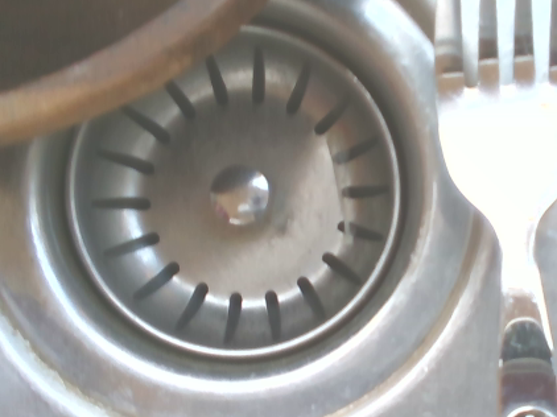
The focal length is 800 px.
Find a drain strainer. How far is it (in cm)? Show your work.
Pixel: (239, 197)
Opposite edges: (101, 291), (383, 121)
Size in pixels = √((383 − 101)² + (291 − 121)²) = 329 px
True size ≈ 7.6 cm
Depth = focal length × true size ÷ size in pixels = 800 × 7.6 ÷ 329 = 18.5 cm
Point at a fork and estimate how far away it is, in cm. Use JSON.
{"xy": [504, 149], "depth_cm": 14.9}
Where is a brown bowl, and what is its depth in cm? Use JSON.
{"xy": [75, 31], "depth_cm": 15.6}
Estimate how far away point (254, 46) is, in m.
0.18
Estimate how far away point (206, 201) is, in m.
0.20
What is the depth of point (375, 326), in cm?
17.9
